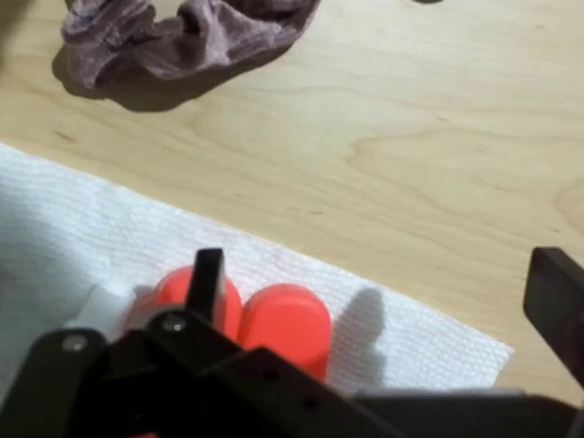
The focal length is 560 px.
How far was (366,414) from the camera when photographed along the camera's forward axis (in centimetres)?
8.1

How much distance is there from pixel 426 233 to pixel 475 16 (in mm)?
94

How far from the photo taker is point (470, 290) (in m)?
0.26

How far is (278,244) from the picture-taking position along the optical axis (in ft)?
0.79

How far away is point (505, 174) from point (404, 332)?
84mm

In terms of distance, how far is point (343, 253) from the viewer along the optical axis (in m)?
0.25

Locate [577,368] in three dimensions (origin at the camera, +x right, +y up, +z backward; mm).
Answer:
(68, -36, -137)

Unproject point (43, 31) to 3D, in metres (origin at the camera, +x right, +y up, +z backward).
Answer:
(-0.096, 0.072, -0.213)

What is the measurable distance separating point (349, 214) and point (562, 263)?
10.7cm

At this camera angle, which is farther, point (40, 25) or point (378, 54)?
point (378, 54)

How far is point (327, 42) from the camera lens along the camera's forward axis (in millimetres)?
231

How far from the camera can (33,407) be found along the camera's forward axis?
8.9 cm

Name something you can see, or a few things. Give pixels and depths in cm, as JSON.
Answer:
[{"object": "case", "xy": [288, 327], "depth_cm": 22.8}]

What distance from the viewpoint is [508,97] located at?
0.809ft

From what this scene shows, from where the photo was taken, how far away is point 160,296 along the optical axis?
224 millimetres

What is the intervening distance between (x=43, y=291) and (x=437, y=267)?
169 millimetres

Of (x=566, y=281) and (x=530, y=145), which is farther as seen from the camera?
(x=530, y=145)

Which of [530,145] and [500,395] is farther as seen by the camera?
[530,145]
